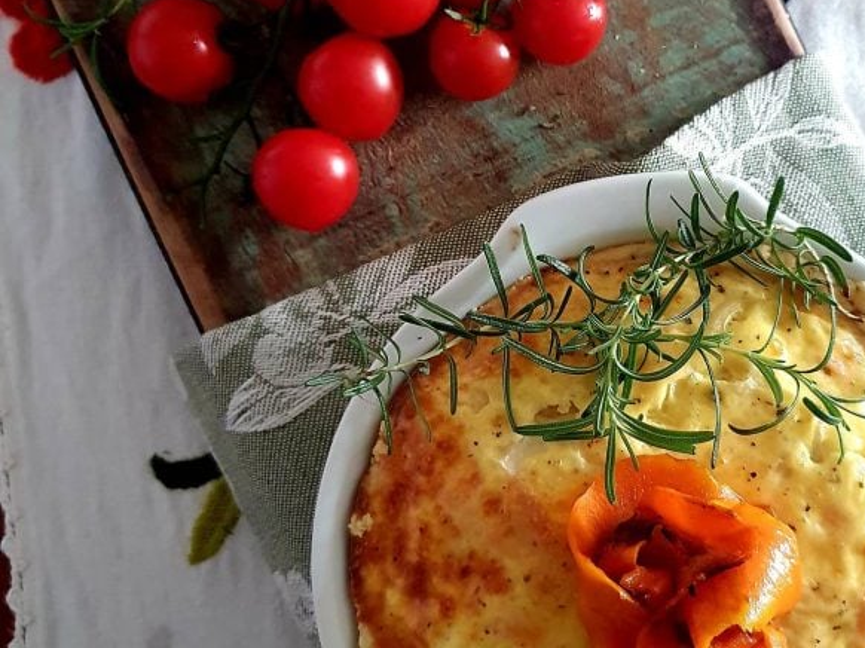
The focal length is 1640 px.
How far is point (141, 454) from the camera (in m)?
0.48
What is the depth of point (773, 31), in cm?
46.6
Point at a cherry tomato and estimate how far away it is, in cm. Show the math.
Position in the image: (305, 177)
Endpoints: (253, 159), (357, 195)
Size in pixels = sqrt((357 - 253)**2 + (195 - 159)**2) = 110 px
True size ~ 2.9 cm
Depth = focal length * true size / size in pixels = 1640 * 2.9 / 110 = 43.2 cm
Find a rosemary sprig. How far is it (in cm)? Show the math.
Position in the image: (642, 326)
Endpoints: (317, 379), (843, 290)
Size in pixels = sqrt((843 - 317)**2 + (379 - 290)**2) = 533 px
True size ~ 12.3 cm
Depth = focal length * true size / size in pixels = 1640 * 12.3 / 533 = 37.8 cm
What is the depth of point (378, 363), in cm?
40.1
